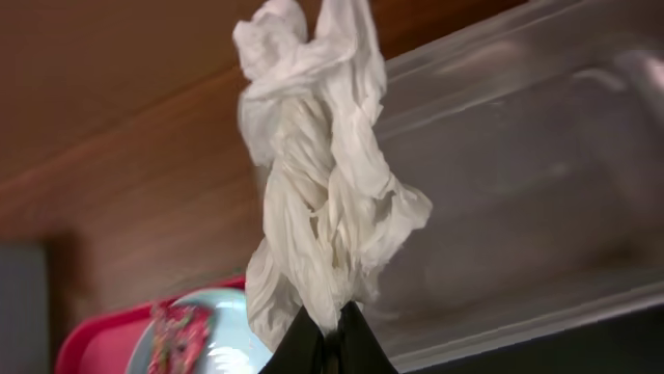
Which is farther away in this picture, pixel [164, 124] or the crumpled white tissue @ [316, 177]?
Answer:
pixel [164, 124]
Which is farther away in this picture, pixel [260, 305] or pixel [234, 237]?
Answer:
pixel [234, 237]
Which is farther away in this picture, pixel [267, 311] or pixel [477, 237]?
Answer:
pixel [477, 237]
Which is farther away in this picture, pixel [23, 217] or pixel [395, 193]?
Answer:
pixel [23, 217]
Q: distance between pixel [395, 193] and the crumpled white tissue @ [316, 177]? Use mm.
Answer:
22
